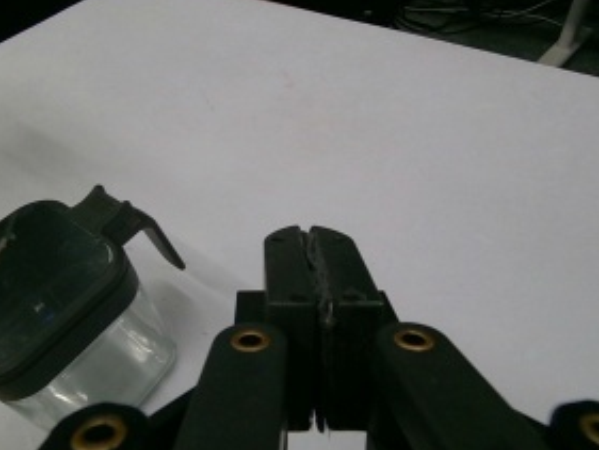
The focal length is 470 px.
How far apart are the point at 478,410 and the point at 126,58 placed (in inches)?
19.77

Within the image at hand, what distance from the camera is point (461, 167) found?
32.6 centimetres

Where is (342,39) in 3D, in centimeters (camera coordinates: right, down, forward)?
(4.0, -18.0, 45.5)

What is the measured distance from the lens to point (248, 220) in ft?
1.01

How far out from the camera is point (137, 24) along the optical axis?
0.52m

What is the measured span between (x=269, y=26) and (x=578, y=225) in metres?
0.35

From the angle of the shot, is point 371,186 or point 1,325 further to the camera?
point 371,186

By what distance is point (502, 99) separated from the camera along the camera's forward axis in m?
0.37

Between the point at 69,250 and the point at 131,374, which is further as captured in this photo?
the point at 131,374

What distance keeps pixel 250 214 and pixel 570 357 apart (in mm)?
196

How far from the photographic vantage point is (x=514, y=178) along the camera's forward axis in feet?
1.04

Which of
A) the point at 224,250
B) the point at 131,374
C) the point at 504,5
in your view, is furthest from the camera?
the point at 504,5

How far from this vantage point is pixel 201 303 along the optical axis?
0.880 feet

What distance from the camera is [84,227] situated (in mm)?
196

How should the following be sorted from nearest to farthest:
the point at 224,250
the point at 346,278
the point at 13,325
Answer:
1. the point at 346,278
2. the point at 13,325
3. the point at 224,250

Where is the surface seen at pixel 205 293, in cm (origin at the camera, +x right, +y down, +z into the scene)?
(-5.6, 4.1, 27.3)

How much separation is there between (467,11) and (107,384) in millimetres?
1947

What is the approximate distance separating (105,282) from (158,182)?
0.17 metres

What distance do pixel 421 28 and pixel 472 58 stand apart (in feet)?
4.89

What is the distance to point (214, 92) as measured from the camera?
1.358ft

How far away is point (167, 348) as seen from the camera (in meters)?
0.24

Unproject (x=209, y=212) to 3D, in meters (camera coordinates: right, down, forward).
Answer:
(-0.062, -0.009, 0.317)
